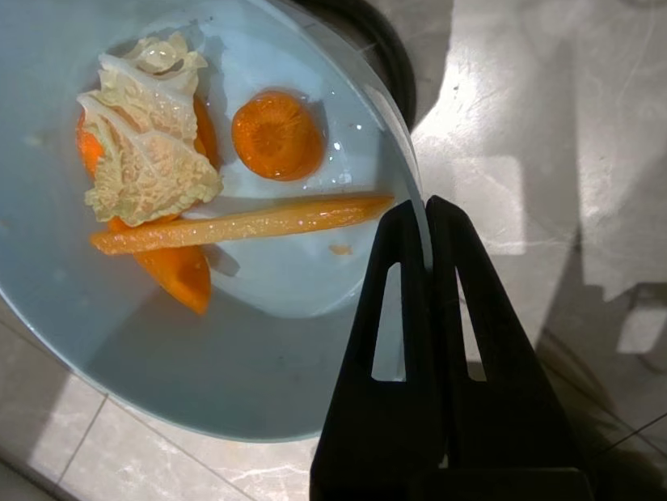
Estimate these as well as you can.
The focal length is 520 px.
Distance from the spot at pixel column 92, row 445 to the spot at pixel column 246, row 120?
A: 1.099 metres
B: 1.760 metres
A: 1.099 metres
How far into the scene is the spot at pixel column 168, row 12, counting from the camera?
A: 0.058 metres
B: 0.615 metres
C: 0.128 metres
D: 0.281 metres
C: 0.128 metres
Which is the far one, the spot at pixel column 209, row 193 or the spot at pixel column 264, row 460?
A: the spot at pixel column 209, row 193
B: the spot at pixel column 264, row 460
B: the spot at pixel column 264, row 460
